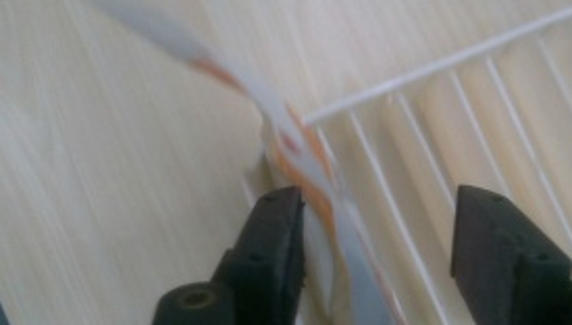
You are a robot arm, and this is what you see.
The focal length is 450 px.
- What depth does the camera see the point at (144, 217) at?
- Roughly 0.292 m from the viewpoint.
- What's the distance to the point at (204, 265) from the camera position?
- That's 0.284 m.
- please estimate depth for the point at (28, 196)
- Looks like 0.300 m.
- depth of the point at (379, 238)
- I'd estimate 0.279 m.
- Assess if the point at (308, 121) is at a larger distance from the camera than the point at (527, 113).
- Yes.
- Estimate the camera's range to the point at (67, 111).
- Roughly 0.307 m from the viewpoint.
